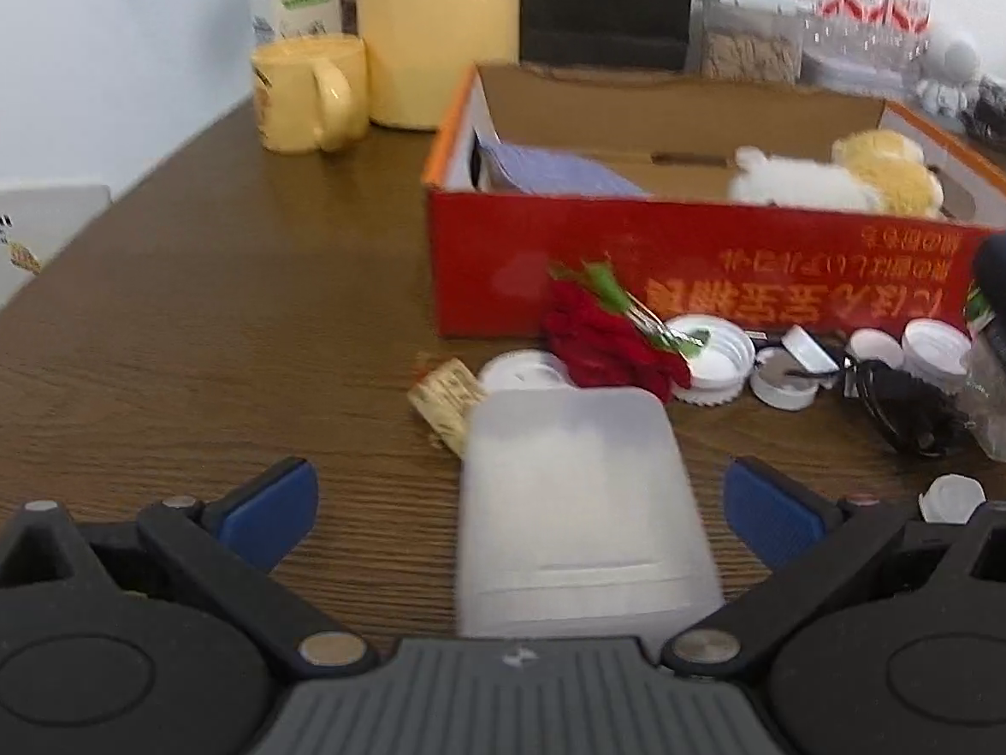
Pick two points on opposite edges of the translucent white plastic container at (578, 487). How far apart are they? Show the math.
True span ≈ 6.3 cm
Edges: (459, 491), (695, 502)
Span in the image = √((695 - 459)² + (502 - 491)²) = 236 px
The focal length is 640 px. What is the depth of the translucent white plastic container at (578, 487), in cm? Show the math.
Depth = focal length · true span / span in the image = 640 · 6.3 / 236 = 17.1 cm
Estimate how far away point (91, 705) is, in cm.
4.2
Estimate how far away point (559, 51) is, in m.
0.614
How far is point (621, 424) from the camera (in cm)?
18.2
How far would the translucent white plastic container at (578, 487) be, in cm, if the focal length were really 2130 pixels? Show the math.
Depth = focal length · true span / span in the image = 2130 · 6.3 / 236 = 56.9 cm
